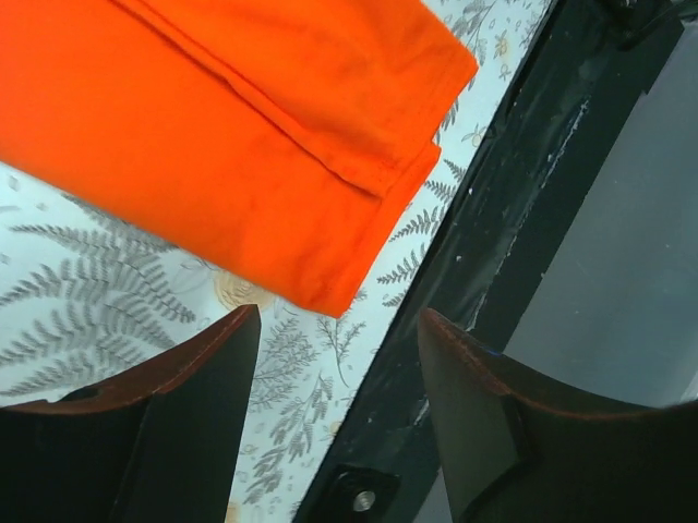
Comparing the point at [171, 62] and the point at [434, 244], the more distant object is the point at [434, 244].
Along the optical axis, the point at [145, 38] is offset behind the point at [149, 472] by 13.3 cm.
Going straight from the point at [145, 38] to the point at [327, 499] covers 33.5 cm.
